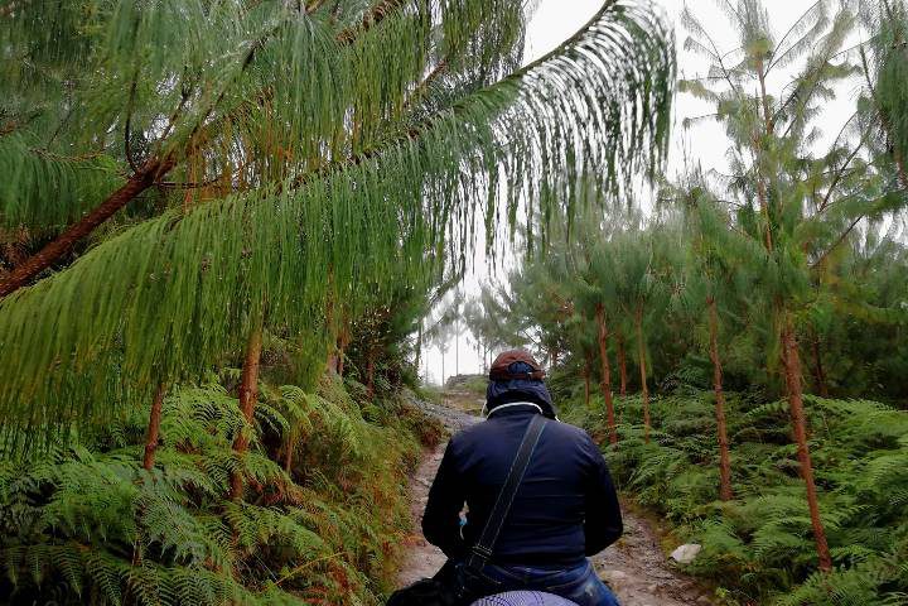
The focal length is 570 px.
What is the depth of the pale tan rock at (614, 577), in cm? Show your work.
Edge pixels: (600, 577), (626, 575)
Actual size ~ 27.0 cm
Size in pixels = sqrt((626 - 600)**2 + (577 - 575)**2) = 26 px
Depth = focal length * actual size / size in pixels = 570 * 27.0 / 26 = 591.9 cm
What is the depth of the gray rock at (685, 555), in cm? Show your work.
Edge pixels: (675, 562), (698, 544)
Actual size ~ 33.0 cm
Size in pixels = sqrt((698 - 675)**2 + (562 - 544)**2) = 29 px
Depth = focal length * actual size / size in pixels = 570 * 33.0 / 29 = 648.6 cm
